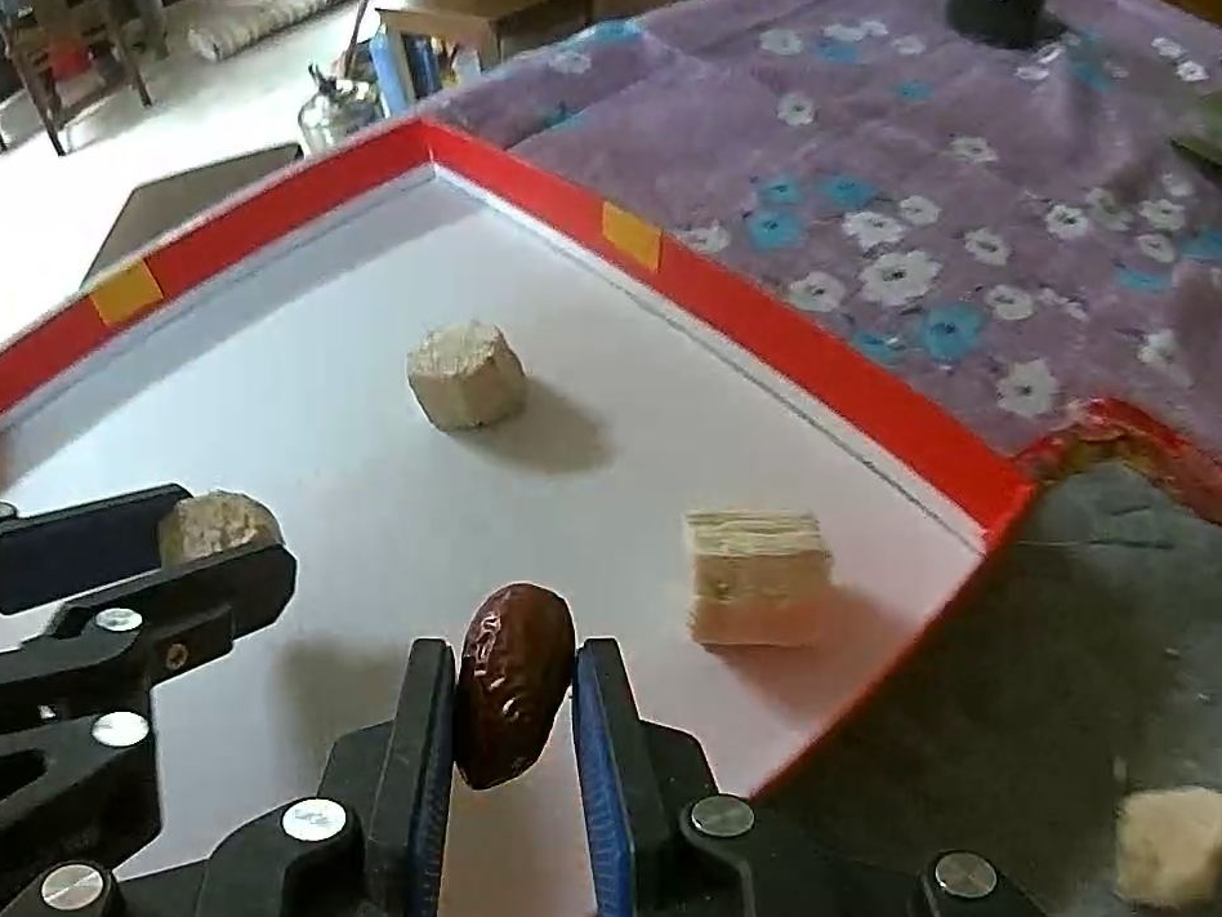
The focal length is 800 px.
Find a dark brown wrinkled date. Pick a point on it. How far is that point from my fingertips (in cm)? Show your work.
Where the fingertips would meet: at (506, 686), depth ≈ 12.9 cm
Dark brown wrinkled date: at (514, 685), depth ≈ 11.2 cm
Forward = object depth - fingertip depth = 11.2 - 12.9 = -1.7 cm
Right of the fingertips ≈ 0.1 cm
Down from the fingertips ≈ -0.5 cm
Straight-line distance = sqrt(forward^2 + right^2 + down^2) = sqrt((-1.7)^2 + 0.1^2 + (-0.5)^2) = 1.8 cm
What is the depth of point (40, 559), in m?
0.139
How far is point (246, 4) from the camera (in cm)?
298.6
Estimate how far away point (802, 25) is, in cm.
35.7
